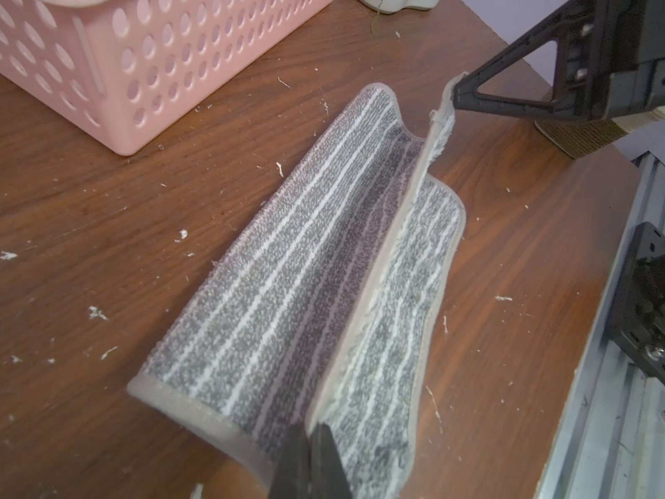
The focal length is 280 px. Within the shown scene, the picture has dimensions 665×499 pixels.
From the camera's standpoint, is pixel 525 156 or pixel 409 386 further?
pixel 525 156

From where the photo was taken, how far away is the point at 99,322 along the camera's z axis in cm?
13.0

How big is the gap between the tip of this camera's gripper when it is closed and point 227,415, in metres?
0.051

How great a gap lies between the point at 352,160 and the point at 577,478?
0.253 metres

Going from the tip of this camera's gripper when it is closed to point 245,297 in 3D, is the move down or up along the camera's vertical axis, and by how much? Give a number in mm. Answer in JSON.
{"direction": "up", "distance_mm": 29}

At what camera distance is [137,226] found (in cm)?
15.4

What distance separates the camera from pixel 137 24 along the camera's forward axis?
0.402 feet

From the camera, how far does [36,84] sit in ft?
0.457

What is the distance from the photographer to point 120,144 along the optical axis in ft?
0.499

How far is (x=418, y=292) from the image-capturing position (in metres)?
0.194

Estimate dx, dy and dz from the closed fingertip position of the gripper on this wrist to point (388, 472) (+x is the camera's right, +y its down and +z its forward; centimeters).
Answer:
(3.7, 5.1, 4.6)

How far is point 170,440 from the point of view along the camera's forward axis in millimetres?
122

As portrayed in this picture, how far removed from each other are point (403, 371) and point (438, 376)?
0.106 ft

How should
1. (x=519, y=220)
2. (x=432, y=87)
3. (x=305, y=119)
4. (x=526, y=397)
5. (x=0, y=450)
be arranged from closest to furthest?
(x=0, y=450) < (x=526, y=397) < (x=305, y=119) < (x=519, y=220) < (x=432, y=87)

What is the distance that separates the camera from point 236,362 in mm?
132

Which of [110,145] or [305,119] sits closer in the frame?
[110,145]

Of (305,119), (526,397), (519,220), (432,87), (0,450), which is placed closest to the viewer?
(0,450)

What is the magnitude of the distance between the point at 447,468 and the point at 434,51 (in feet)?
1.393

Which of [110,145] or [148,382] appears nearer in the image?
[148,382]

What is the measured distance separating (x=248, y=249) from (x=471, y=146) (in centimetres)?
27.6

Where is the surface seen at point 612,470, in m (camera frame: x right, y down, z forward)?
(0.193, 0.144, 0.209)

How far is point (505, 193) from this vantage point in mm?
305

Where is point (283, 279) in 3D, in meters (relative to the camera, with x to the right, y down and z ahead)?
(-0.029, 0.017, 0.159)

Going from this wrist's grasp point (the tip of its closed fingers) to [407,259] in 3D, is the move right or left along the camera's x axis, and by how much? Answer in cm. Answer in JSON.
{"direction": "right", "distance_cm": 6.0}

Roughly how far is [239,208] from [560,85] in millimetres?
215

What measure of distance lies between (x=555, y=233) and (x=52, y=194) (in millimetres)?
417

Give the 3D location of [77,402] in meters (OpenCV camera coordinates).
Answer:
(-0.117, 0.066, 0.115)
